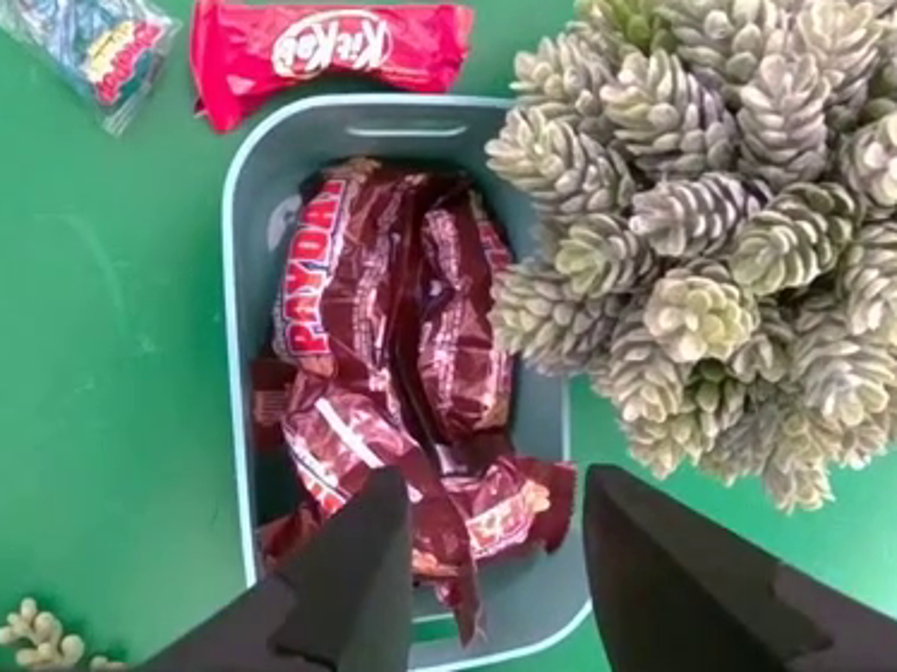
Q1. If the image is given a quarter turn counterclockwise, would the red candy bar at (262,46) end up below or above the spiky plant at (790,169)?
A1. below

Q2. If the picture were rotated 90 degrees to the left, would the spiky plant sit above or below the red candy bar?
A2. above

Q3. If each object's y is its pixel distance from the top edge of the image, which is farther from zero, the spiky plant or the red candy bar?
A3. the spiky plant

